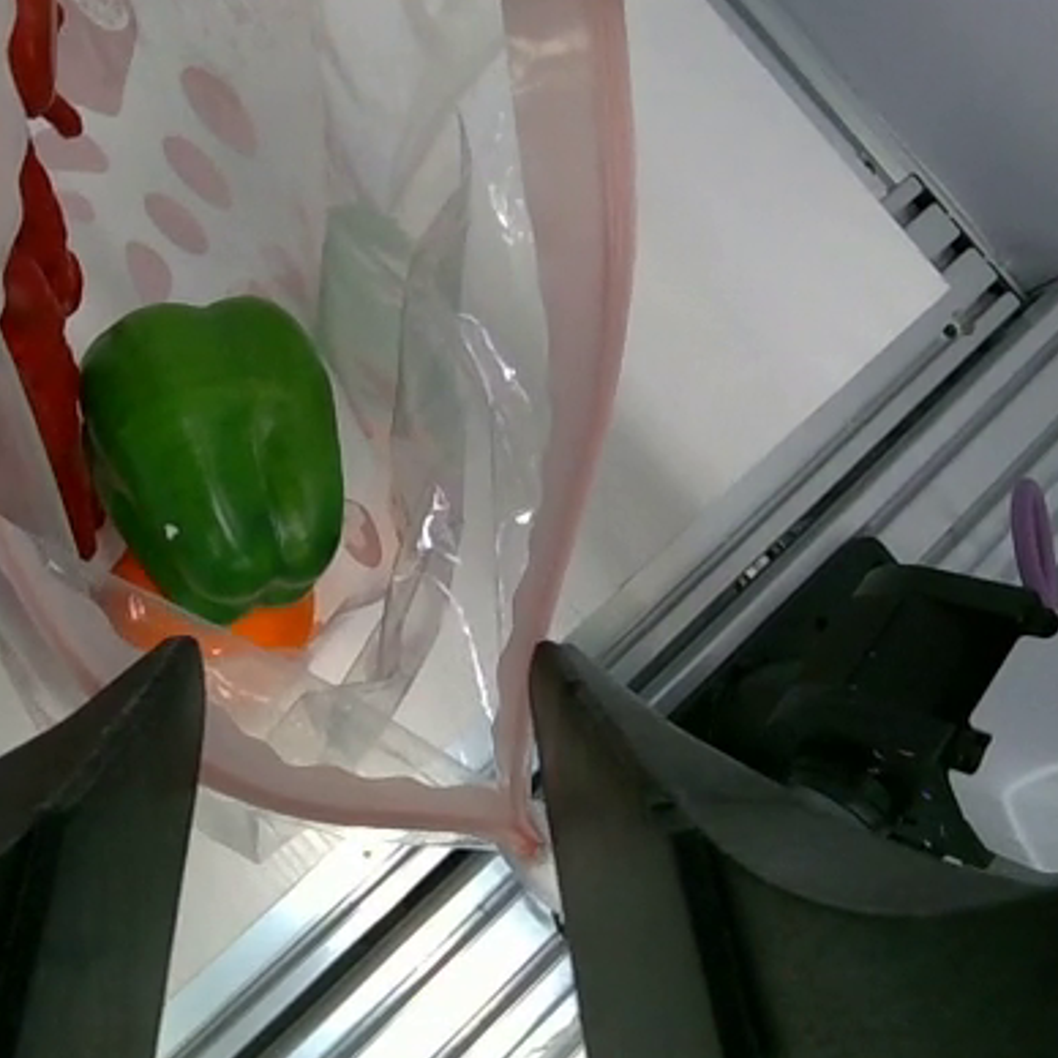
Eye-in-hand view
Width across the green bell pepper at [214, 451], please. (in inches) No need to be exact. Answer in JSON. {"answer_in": 3}
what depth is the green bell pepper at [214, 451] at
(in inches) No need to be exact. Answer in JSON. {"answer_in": 11}
